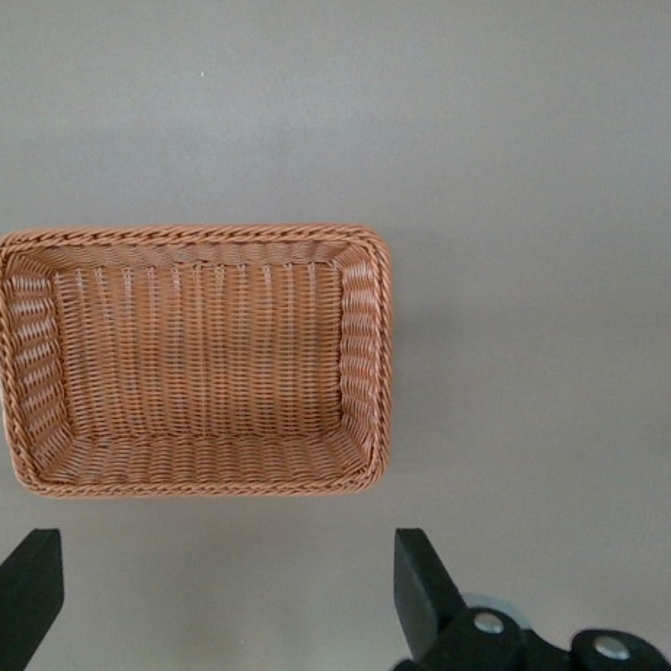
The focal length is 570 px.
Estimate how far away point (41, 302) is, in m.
0.521
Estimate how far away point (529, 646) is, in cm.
10.0
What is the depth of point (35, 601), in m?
0.134
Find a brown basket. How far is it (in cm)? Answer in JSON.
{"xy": [178, 358], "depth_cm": 55.1}
